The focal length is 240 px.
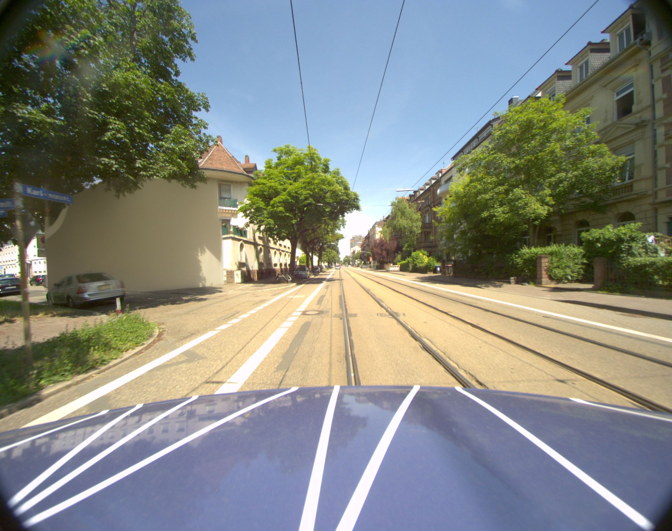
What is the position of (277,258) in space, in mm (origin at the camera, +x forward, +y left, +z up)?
(33550, 8560, 1436)

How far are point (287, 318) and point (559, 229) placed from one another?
71.8 feet

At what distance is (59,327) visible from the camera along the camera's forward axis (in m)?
7.39

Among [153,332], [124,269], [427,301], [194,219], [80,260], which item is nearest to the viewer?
[153,332]

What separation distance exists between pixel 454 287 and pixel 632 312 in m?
7.19

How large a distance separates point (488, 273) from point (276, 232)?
16530 millimetres

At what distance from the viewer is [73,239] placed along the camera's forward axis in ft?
114

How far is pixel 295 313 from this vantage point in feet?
27.9

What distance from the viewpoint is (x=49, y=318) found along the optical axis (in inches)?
326

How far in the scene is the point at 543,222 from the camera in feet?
56.4

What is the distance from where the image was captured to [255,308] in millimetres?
9946

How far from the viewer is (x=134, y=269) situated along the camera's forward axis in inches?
1080

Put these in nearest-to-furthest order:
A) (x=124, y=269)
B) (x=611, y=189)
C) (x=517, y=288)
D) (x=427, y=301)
(x=427, y=301) < (x=517, y=288) < (x=611, y=189) < (x=124, y=269)

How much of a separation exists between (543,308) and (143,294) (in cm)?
2202

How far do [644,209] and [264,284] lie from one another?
81.6ft

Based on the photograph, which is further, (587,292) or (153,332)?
(587,292)

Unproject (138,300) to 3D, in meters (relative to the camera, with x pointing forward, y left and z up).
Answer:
(13.32, 11.25, -1.82)

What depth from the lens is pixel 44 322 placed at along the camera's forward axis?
7.89m

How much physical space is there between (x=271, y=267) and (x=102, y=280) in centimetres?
1970

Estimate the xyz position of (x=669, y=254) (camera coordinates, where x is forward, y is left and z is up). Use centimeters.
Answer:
(934, -1314, 55)

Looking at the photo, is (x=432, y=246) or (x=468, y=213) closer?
(x=468, y=213)

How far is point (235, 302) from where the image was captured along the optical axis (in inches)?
453

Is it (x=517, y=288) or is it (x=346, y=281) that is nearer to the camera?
(x=517, y=288)
